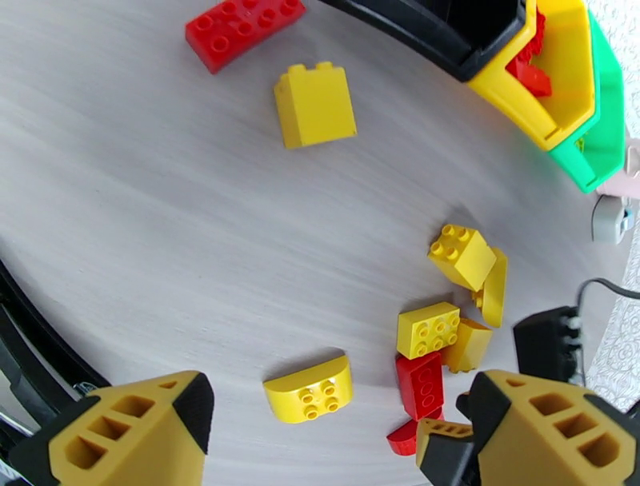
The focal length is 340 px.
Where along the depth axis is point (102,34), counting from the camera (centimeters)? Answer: 13.0 centimeters.
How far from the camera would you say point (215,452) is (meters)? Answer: 0.204 meters.
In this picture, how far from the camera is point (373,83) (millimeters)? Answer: 209 millimeters.
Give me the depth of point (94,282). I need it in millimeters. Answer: 156 millimeters.
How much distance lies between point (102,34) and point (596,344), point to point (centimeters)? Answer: 91.6 centimeters.
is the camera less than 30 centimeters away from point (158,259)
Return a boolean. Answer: True
